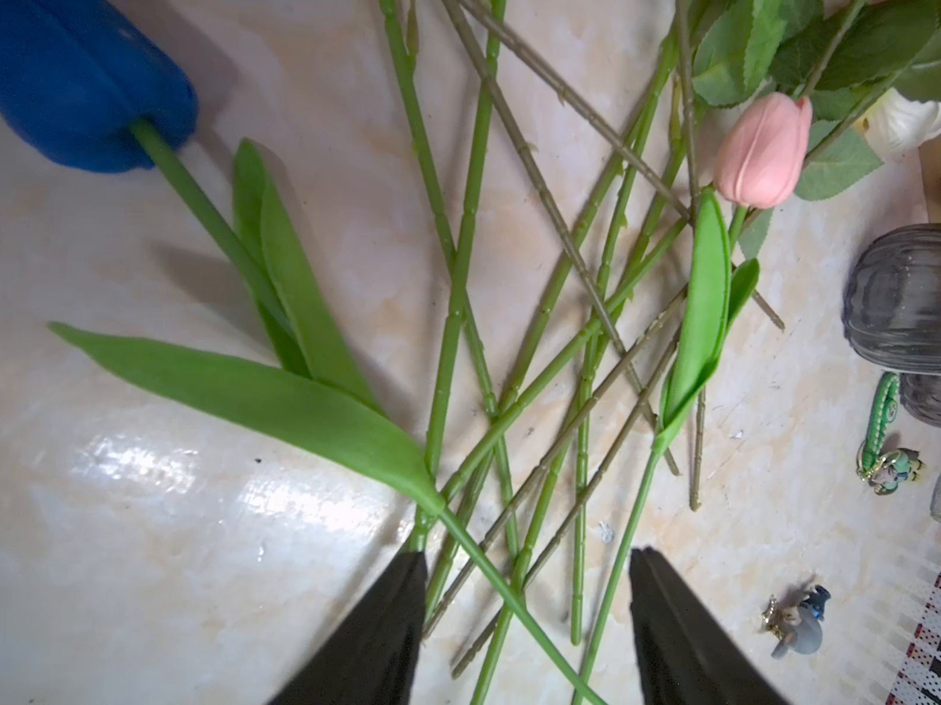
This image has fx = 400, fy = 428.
> left shift needed to align gripper with the stem near (145,133)?
yes
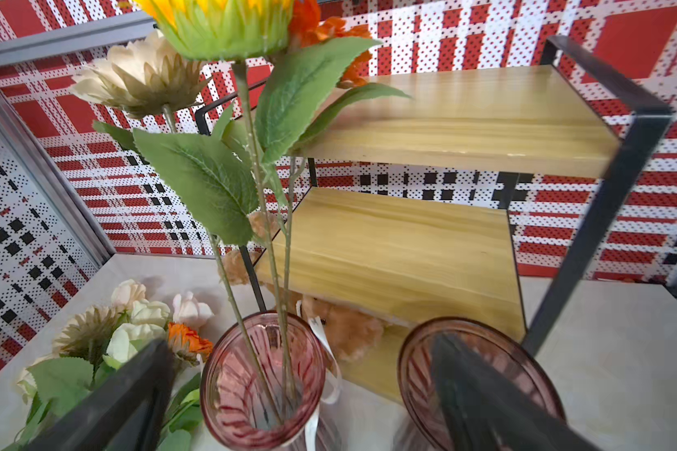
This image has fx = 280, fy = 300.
> left shift needed to align gripper with the pinkish vase near (238,412)?
yes
